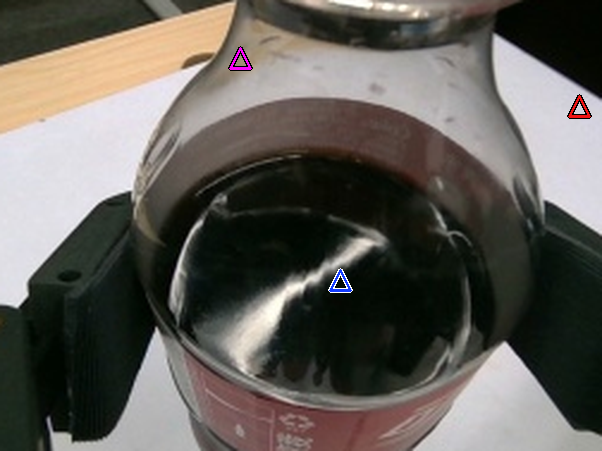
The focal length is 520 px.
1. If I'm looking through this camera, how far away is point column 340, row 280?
6.8 cm or so.
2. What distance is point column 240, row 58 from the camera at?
Around 6.7 cm.
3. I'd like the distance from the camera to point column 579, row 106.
Maybe 43.7 cm.
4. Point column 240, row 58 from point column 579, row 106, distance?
I get 44.8 cm.
